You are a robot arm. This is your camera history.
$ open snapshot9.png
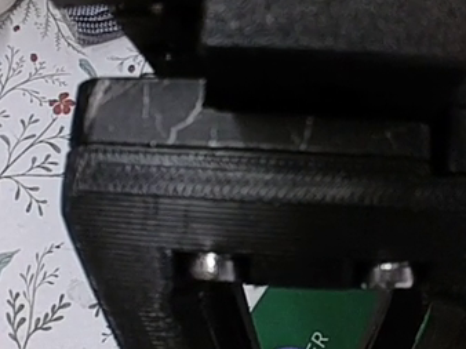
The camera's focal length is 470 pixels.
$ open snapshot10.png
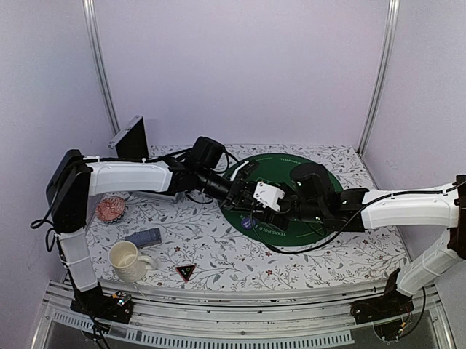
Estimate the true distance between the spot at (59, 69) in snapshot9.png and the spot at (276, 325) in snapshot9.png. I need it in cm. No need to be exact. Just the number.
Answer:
24
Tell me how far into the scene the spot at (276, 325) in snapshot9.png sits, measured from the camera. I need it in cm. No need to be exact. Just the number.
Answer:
28
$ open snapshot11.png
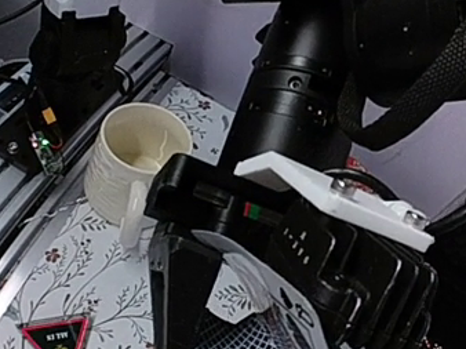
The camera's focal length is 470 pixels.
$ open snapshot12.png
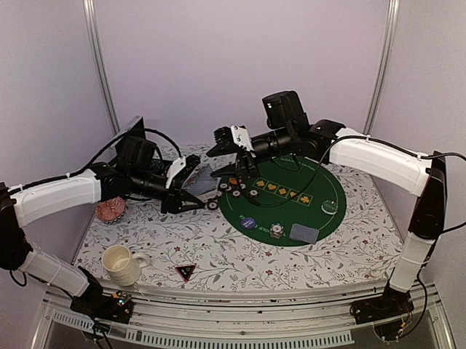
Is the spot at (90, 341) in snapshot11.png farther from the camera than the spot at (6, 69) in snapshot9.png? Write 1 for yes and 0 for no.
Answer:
1
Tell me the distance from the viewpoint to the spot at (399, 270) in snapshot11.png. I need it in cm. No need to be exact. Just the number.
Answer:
10
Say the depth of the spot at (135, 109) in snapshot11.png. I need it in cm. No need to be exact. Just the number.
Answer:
46
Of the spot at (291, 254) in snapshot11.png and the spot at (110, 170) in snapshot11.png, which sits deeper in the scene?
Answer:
spot at (110, 170) in snapshot11.png
